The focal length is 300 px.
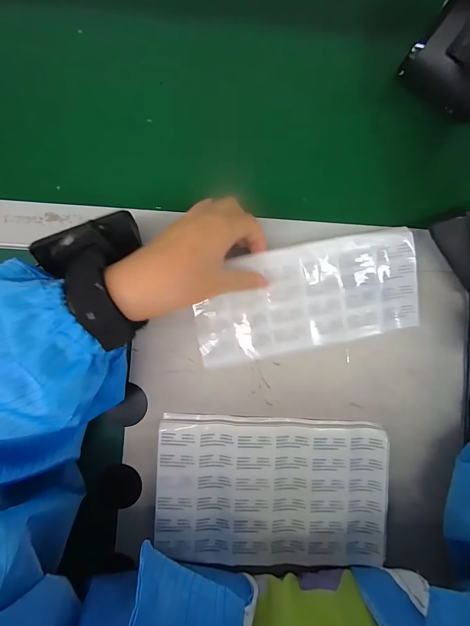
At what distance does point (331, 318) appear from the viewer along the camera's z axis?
25.9 centimetres

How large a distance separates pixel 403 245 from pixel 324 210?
0.996 ft

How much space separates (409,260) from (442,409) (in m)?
0.139

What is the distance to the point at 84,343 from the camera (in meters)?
0.176

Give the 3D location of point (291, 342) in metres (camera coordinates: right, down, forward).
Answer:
(0.050, 0.026, 0.262)

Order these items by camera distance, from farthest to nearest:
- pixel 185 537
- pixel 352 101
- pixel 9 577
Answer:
pixel 352 101 → pixel 185 537 → pixel 9 577

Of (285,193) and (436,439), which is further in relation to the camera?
(285,193)

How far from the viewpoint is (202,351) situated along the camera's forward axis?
0.258 m

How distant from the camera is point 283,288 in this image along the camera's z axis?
0.835ft

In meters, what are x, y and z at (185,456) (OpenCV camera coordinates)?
(-0.041, 0.121, 0.251)

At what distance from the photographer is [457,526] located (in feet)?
0.759

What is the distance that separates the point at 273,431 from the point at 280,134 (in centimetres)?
48.6

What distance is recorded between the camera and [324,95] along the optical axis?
0.475 metres

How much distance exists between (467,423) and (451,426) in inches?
0.51

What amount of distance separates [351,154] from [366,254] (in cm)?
32.2

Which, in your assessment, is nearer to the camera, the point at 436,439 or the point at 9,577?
the point at 9,577

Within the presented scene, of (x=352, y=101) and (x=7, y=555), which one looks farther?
(x=352, y=101)

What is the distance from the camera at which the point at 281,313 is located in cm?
25.9

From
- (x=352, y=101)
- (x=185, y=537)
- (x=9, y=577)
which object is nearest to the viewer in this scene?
(x=9, y=577)

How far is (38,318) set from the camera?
169 millimetres

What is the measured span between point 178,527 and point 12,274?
23.4 centimetres

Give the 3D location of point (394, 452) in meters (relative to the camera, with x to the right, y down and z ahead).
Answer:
(0.146, 0.128, 0.274)

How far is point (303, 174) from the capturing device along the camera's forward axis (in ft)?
1.723
